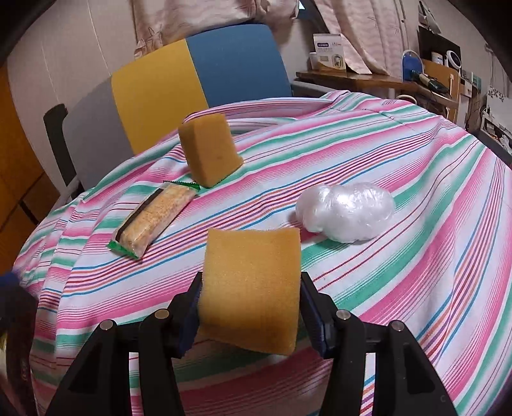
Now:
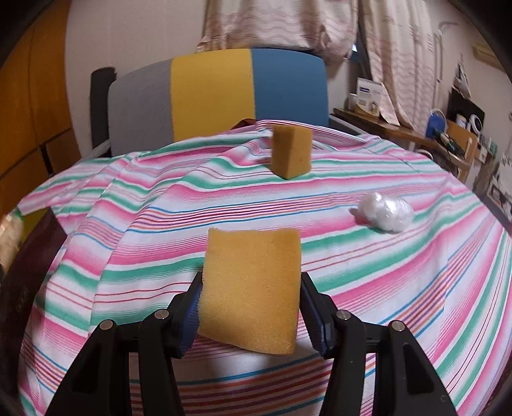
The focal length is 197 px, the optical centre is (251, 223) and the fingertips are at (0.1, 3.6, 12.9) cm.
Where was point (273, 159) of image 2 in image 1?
[190, 166]
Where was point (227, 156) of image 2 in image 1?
[144, 179]
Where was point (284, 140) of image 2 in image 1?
[190, 142]
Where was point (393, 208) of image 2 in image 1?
[351, 206]
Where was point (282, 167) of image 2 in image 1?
[200, 174]
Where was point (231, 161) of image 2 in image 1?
[149, 183]
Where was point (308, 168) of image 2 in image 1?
[238, 163]
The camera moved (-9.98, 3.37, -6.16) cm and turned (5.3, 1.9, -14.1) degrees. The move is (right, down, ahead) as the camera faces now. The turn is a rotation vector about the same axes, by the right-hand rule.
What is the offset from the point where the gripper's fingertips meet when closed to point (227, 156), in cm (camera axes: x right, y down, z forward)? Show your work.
In image 1: (144, 179)
Lens distortion: too large to triangulate
Depth ≈ 29.9 cm
Right of the camera ≈ -3.9 cm
Down from the camera ≈ -10.6 cm
Offset = (right, down, depth) - fingertips = (-3.9, -10.6, 29.9) - (0.1, 3.6, 12.9) = (-4.0, -14.2, 17.0) cm
Would the fingertips close on that exact spot? no
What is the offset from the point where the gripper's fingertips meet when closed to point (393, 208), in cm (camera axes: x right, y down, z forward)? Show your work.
In image 1: (351, 206)
Lens distortion: too large to triangulate
Depth ≈ 18.5 cm
Right of the camera ≈ 16.5 cm
Down from the camera ≈ -1.7 cm
Offset = (right, down, depth) - fingertips = (16.5, -1.7, 18.5) - (0.1, 3.6, 12.9) = (16.4, -5.3, 5.6) cm
Would the fingertips close on that exact spot? no
